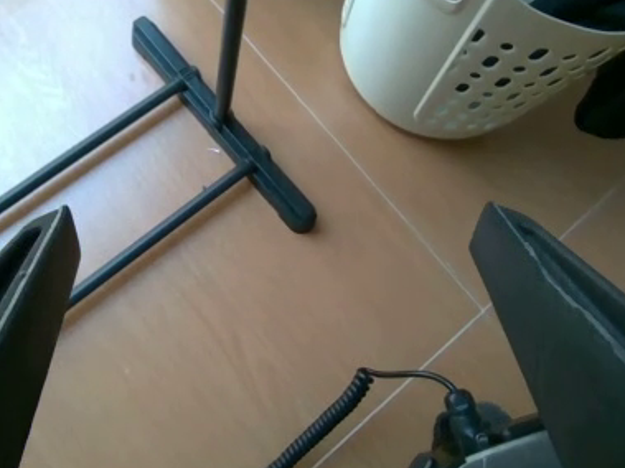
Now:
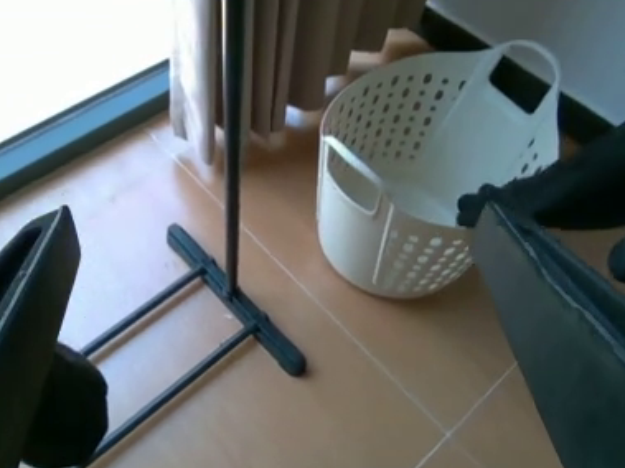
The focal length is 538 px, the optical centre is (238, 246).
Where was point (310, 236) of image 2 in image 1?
[328, 47]
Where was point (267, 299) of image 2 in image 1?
[268, 129]
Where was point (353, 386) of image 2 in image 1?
[373, 248]
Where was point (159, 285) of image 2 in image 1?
[122, 104]
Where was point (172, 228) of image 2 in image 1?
[140, 23]
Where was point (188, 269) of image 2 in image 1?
[162, 83]
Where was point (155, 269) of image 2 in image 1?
[117, 81]
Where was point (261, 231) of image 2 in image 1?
[260, 35]
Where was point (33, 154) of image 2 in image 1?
out of view
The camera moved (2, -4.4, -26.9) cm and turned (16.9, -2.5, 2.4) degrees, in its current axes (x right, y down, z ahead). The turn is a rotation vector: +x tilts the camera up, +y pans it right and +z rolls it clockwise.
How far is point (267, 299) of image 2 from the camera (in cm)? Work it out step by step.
Match in image 1: (268, 129)
Lens distortion: small
Without the rotation = (268, 129) rotated by (-16.9, 2.5, -2.4) degrees = (289, 288)
Disparity in x = 289 − 267 = 22 px
Pixels from centre = 289 − 238 = 51 px
Depth = (focal length × move right − pixels from centre × move ahead) / disparity = (538 × 2 − 51 × (-26.9)) / 22 = (1076 − (-1371.9)) / 22 = 2447.9 / 22 = 111.3 cm
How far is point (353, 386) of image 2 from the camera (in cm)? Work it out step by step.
Match in image 1: (373, 248)
Lens distortion: small
Without the rotation = (373, 248) rotated by (-16.9, 2.5, -2.4) degrees = (409, 406)
Disparity in x = 409 − 353 = 56 px
Pixels from centre = 409 − 238 = 171 px
Depth = (focal length × move right − pixels from centre × move ahead) / disparity = (538 × 2 − 171 × (-26.9)) / 56 = (1076 − (-4599.9)) / 56 = 5675.9 / 56 = 101.4 cm
